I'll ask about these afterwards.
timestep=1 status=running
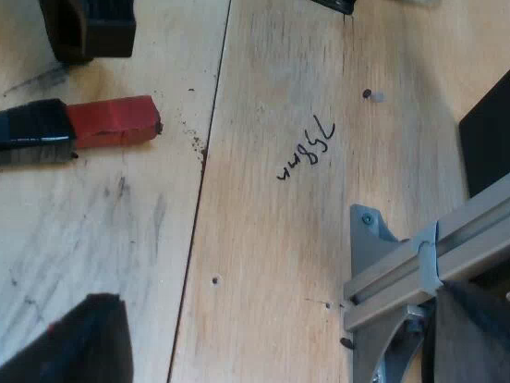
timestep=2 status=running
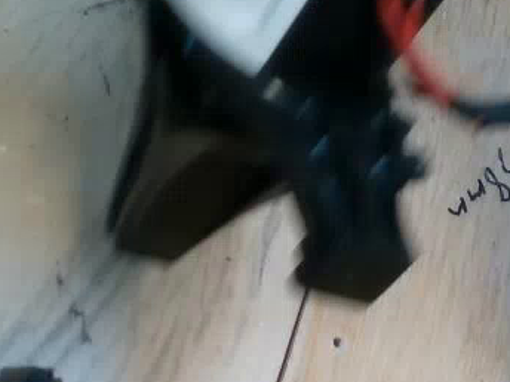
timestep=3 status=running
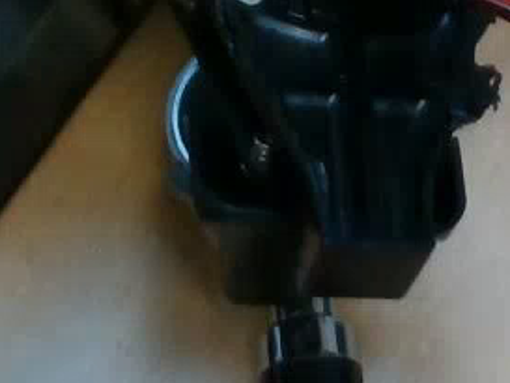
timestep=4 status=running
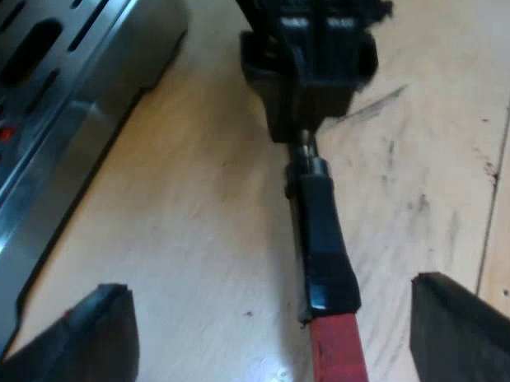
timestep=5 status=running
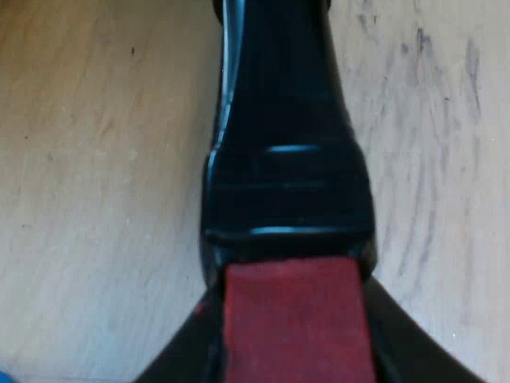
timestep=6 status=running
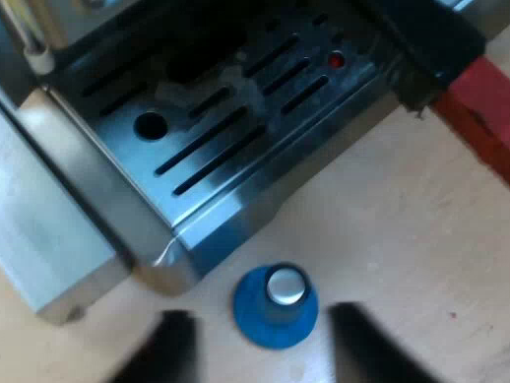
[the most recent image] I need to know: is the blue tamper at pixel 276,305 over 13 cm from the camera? Yes.
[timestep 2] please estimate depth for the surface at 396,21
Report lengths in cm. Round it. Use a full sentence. The distance between the lens and the surface at 396,21 is 21 cm.
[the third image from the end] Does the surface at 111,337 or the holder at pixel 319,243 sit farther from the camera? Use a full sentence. Of the surface at 111,337 and the holder at pixel 319,243, the camera is farther from the holder at pixel 319,243.
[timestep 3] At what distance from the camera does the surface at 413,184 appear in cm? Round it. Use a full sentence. The z-distance from the camera to the surface at 413,184 is 20 cm.
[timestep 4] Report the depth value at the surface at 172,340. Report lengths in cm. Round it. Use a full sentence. The depth of the surface at 172,340 is 28 cm.
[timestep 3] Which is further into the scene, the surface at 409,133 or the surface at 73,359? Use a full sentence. Of the surface at 409,133 and the surface at 73,359, the one sitting further away is the surface at 73,359.
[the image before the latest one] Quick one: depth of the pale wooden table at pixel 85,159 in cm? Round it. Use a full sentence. The z-distance from the camera to the pale wooden table at pixel 85,159 is 25 cm.
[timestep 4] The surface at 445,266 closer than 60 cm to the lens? Yes.
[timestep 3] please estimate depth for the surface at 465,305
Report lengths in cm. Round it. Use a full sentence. As far as I can tell, the surface at 465,305 is 30 cm from the camera.
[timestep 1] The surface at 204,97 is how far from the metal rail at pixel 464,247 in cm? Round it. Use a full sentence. The distance from the metal rail at pixel 464,247 to the surface at 204,97 is 20 cm.
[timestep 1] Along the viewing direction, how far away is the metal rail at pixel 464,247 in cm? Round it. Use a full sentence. As far as I can tell, the metal rail at pixel 464,247 is 24 cm from the camera.
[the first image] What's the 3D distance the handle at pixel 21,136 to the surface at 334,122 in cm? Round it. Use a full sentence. The real-world distance between the handle at pixel 21,136 and the surface at 334,122 is approximately 21 cm.
